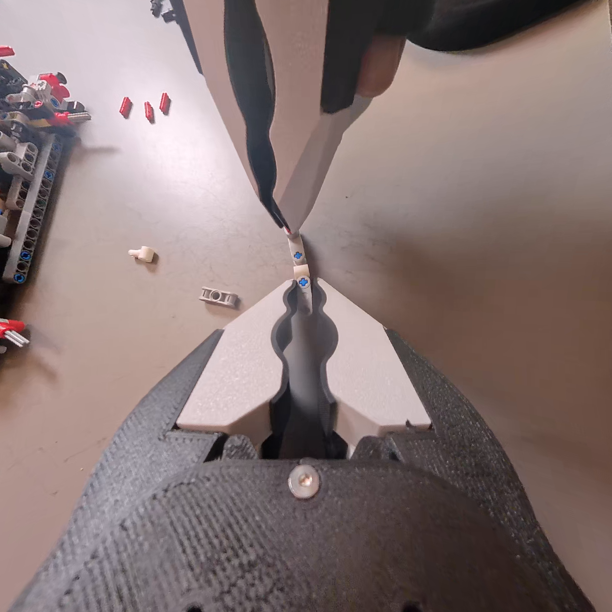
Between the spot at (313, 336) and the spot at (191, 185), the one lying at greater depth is the spot at (191, 185).
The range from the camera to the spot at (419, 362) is 0.083 m.
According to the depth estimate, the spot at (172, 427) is 0.064 m from the camera.
